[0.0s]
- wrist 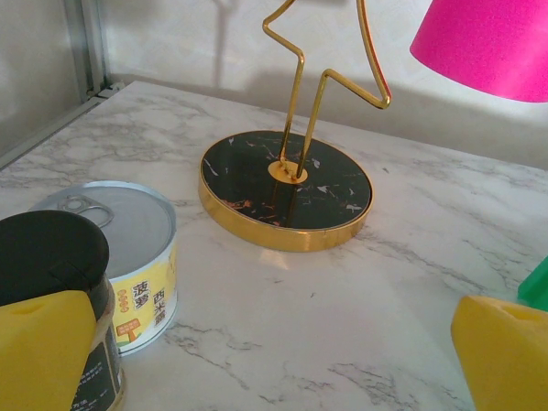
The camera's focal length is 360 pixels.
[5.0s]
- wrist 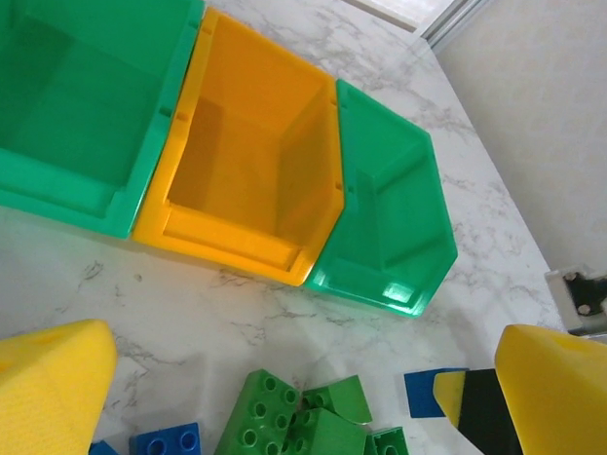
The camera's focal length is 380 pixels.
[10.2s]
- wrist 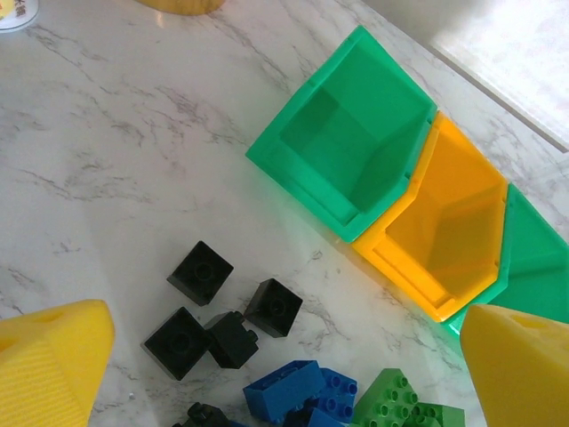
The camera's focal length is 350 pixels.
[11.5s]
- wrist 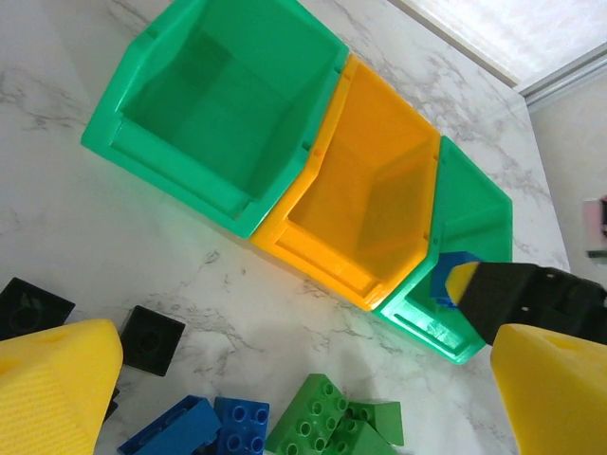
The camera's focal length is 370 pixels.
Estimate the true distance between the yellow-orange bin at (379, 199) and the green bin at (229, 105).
roughly 16.6 cm
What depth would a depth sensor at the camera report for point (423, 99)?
Point (423, 99) sits about 51.8 cm away.
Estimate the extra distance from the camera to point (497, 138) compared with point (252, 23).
Around 31.2 cm deeper.
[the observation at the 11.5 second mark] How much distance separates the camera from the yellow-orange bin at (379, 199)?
I'd say 36.5 cm.
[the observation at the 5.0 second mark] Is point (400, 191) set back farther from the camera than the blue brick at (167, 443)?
Yes
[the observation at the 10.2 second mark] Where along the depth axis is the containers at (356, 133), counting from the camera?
Close to 40.4 cm.
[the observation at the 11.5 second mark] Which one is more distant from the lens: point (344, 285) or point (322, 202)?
The more distant is point (322, 202).
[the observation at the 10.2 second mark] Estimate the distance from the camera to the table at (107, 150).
Looks like 25.8 cm.
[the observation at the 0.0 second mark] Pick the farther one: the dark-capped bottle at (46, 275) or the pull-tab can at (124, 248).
That's the pull-tab can.
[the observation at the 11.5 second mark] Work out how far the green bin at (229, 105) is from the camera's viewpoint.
That's 32.1 cm.
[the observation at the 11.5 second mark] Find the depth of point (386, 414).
Its depth is about 28.1 cm.
